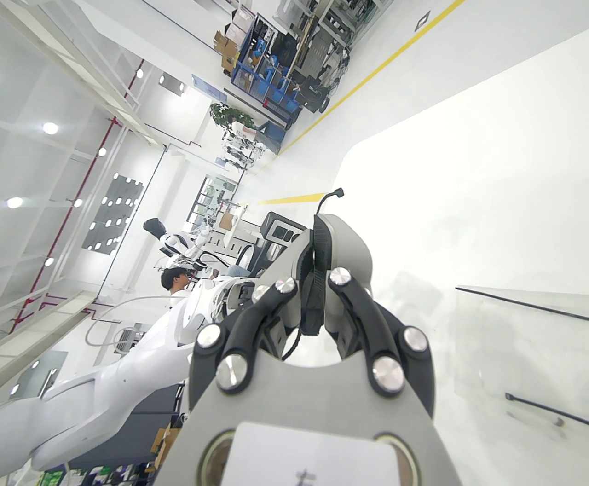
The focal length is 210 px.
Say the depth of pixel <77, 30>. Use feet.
10.7 ft
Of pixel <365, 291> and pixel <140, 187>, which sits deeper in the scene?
pixel <140, 187>
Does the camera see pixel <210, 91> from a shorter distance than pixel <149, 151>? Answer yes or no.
yes
